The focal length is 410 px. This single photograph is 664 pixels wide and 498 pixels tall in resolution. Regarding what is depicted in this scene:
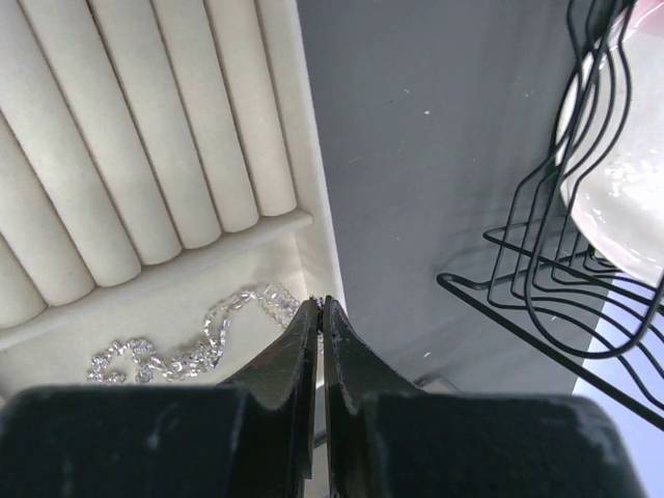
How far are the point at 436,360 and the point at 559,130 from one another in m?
0.181

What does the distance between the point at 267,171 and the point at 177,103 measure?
3.8cm

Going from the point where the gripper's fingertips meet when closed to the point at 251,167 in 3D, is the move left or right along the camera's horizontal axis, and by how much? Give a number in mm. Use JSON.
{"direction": "left", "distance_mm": 25}

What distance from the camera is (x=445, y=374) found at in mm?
319

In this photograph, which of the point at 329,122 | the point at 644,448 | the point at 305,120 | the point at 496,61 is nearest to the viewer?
the point at 305,120

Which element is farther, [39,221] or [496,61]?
[496,61]

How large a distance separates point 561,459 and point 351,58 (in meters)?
0.169

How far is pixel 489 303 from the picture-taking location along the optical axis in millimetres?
313

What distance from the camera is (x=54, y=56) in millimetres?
104

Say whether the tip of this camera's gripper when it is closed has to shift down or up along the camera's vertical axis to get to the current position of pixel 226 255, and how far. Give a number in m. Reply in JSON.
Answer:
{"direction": "up", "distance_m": 0.019}

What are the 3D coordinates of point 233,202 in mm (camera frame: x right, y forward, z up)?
(-36, 148, 18)

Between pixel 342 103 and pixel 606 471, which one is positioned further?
pixel 342 103

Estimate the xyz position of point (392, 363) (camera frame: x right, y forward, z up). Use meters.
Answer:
(0.041, 0.271, -0.074)

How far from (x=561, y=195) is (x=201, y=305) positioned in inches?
10.07

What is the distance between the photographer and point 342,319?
12.3cm

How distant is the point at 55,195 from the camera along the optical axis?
0.381 feet

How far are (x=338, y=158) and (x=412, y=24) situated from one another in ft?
0.221

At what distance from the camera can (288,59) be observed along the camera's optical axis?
0.131 m

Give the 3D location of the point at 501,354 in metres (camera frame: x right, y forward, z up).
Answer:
(0.153, 0.364, -0.092)

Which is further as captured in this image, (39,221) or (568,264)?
(568,264)

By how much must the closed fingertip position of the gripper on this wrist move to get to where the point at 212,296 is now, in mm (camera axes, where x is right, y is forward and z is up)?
(-46, 20, 2)

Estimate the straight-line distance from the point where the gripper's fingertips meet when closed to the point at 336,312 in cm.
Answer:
2.2

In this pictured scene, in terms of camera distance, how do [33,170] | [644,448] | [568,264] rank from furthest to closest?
[644,448] > [568,264] > [33,170]

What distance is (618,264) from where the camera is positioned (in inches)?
10.99

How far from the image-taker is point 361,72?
0.173 meters

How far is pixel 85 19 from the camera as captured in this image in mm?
105

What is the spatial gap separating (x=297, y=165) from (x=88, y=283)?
3.21 inches
